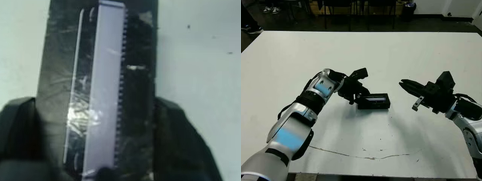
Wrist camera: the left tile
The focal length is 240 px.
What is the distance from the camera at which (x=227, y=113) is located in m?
0.143

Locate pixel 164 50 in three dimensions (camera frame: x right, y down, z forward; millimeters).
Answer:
(25, -22, 146)

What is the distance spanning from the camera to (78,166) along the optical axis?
0.286 ft

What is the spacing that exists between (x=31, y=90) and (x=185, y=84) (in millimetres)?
86

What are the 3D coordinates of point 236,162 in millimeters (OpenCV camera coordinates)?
(63, 40, 134)

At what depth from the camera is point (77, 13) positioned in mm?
109

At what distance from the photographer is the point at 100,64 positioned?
0.102 metres

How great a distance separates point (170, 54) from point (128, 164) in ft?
0.261

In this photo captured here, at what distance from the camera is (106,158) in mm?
89

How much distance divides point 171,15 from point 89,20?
0.066 m

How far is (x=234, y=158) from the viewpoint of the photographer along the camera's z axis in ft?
0.442

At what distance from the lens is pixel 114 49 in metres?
0.104

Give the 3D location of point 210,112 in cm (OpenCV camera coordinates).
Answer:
(5.0, 1.3, 14.0)

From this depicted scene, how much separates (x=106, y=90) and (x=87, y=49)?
0.066 ft

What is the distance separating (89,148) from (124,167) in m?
0.015

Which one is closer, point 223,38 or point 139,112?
point 139,112

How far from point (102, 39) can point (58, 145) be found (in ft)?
0.161

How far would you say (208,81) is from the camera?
0.146m

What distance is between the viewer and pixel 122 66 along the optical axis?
102 mm

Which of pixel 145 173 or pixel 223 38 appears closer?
pixel 145 173
